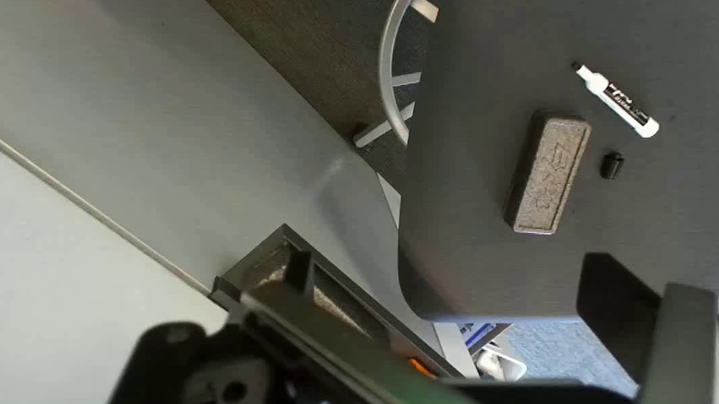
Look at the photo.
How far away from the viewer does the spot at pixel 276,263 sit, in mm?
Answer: It's about 382mm away.
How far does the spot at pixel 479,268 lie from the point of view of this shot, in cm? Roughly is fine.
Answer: The depth is 60cm.
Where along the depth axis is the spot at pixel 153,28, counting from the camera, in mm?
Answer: Maybe 719mm.
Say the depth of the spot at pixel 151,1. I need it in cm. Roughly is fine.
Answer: 80cm, roughly.
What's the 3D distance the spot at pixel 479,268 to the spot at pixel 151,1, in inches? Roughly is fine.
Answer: They're about 26in apart.
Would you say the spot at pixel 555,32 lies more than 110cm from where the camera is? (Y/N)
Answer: N
